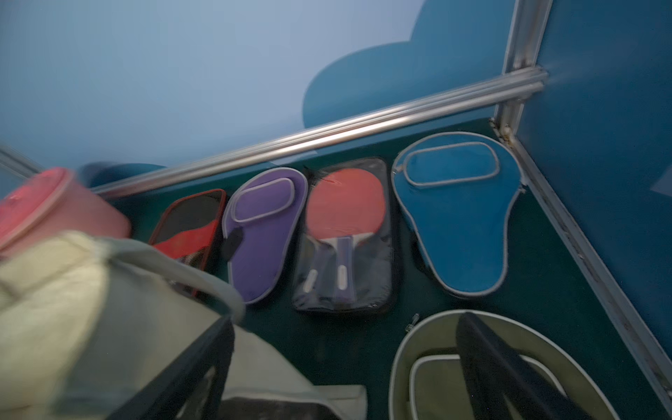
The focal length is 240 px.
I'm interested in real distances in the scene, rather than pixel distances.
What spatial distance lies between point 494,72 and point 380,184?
0.267m

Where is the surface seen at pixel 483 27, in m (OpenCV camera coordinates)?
(0.230, -0.251, 0.364)

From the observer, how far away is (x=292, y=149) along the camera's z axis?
20.58 inches

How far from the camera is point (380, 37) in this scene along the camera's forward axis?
39.2 cm

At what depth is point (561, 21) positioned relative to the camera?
302 mm

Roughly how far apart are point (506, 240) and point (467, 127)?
233 mm

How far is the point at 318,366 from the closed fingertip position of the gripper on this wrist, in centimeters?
28.1

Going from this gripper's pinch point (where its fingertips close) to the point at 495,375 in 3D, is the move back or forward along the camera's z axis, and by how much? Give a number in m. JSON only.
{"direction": "back", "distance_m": 0.025}

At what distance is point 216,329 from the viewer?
0.089 m

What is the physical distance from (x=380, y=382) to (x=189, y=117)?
0.606 meters

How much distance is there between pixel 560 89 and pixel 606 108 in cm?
7.2

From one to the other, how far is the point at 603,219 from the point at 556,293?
0.348 ft

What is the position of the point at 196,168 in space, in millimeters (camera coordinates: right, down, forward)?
(-357, -77, 603)

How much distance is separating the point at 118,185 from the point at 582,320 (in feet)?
3.288

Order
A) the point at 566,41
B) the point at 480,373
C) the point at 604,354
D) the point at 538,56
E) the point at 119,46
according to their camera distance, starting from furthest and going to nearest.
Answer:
the point at 119,46 → the point at 538,56 → the point at 566,41 → the point at 604,354 → the point at 480,373

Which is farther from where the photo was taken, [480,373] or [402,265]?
[402,265]

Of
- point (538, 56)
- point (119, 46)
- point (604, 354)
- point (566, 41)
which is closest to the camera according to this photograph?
point (604, 354)

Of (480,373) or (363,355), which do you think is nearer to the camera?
(480,373)

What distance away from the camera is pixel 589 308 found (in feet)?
0.899

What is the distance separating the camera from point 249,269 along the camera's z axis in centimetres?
43.4

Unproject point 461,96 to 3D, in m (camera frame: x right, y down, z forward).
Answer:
(0.221, -0.170, 0.413)

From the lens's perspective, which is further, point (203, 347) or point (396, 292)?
point (396, 292)

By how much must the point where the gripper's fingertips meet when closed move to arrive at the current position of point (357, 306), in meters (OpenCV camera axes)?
(0.030, 0.086, 0.234)

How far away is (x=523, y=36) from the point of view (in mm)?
353

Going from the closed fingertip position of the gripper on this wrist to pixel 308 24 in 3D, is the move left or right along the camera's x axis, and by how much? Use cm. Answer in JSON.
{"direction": "left", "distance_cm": 4.5}

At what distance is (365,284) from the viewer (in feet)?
1.124

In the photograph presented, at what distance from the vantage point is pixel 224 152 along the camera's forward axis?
588 mm
